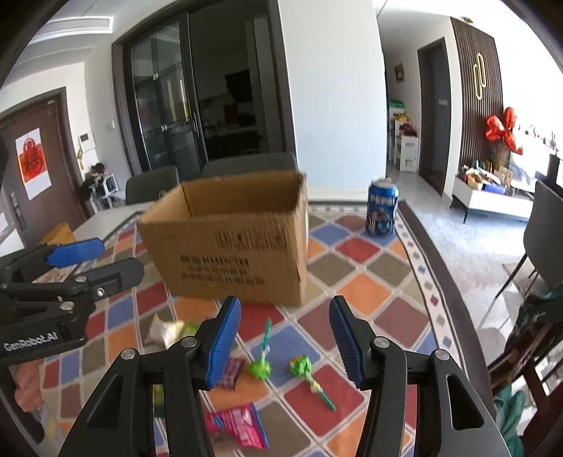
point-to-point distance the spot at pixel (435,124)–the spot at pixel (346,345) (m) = 3.49
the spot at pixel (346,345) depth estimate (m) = 0.08
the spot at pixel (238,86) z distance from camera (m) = 2.79
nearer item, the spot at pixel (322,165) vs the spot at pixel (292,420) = spot at pixel (292,420)
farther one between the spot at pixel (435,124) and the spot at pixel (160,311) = spot at pixel (435,124)
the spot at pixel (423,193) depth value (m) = 2.31
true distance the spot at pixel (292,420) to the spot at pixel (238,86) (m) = 3.84
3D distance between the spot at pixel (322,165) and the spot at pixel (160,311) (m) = 1.29
